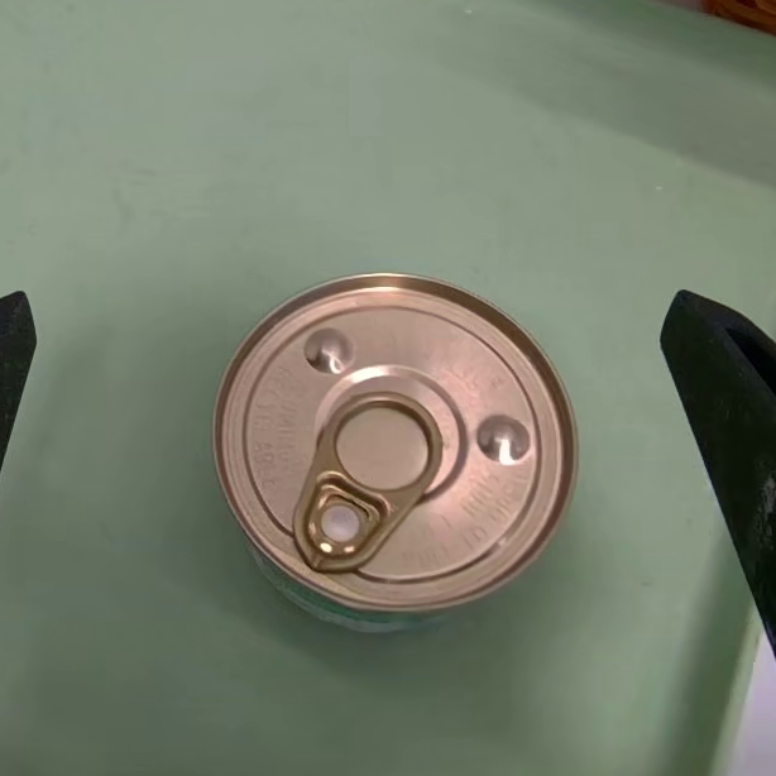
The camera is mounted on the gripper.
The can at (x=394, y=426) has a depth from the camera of 151 mm.
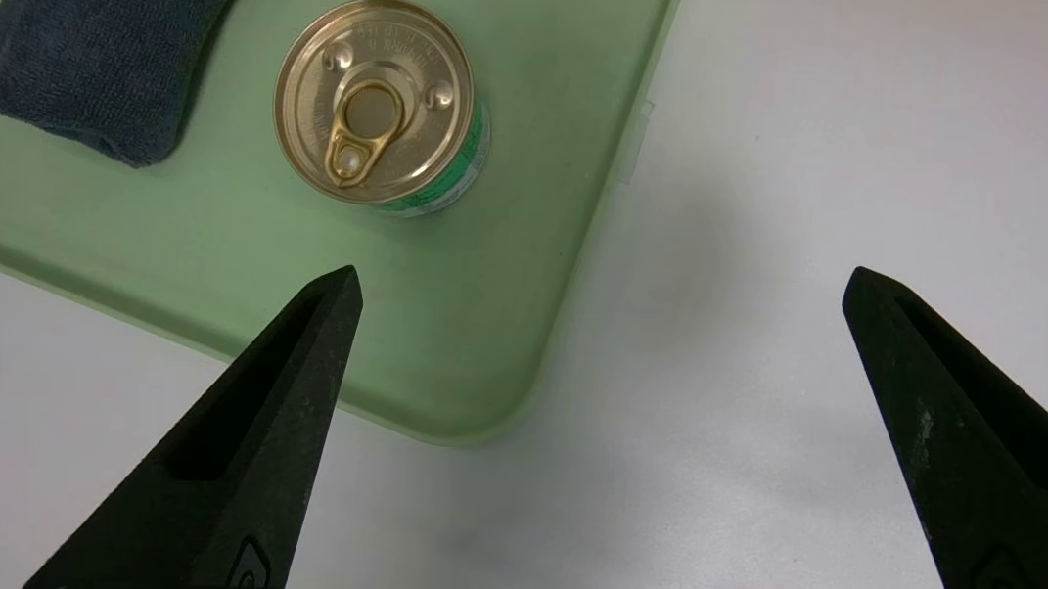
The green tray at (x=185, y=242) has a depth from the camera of 244 mm.
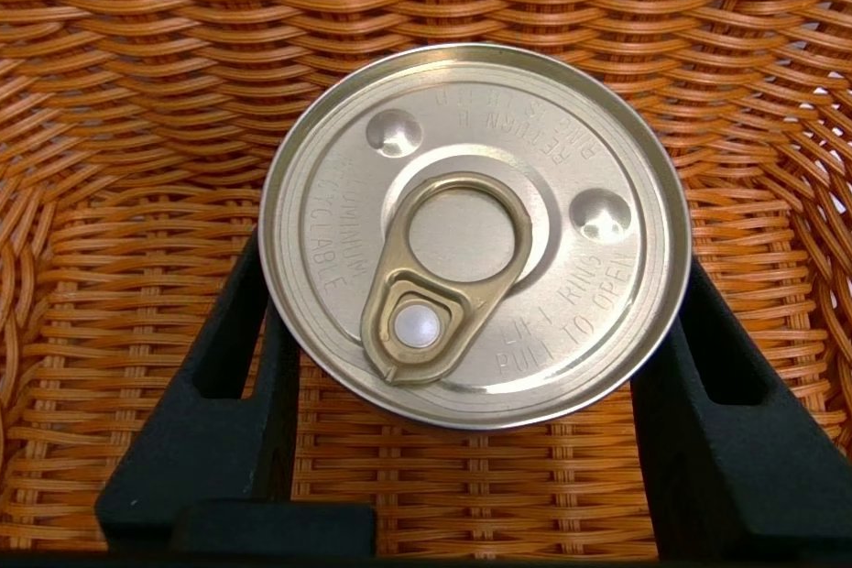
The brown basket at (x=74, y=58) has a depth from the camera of 156 mm.
